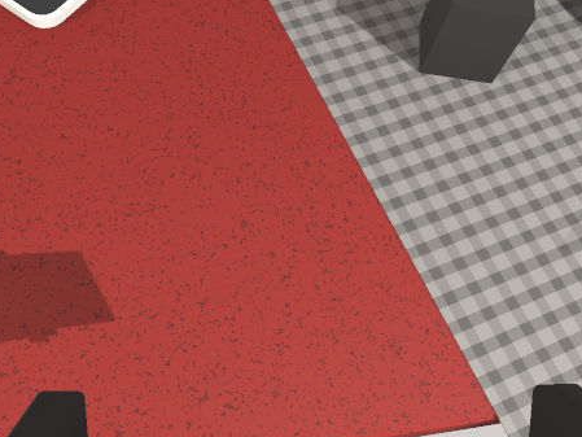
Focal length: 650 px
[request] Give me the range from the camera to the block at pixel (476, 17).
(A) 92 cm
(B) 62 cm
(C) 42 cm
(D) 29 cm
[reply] D
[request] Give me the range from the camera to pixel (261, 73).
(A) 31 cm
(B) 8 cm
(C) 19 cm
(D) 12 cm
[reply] A
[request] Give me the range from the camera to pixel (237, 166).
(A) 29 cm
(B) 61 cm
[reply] A
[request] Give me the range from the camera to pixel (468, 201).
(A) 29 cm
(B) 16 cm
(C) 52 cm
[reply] A
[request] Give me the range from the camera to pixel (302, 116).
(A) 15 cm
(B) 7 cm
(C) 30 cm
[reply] C
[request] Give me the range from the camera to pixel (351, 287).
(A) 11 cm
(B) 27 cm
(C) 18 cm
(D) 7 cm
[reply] B
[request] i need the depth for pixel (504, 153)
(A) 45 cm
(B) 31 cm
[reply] B
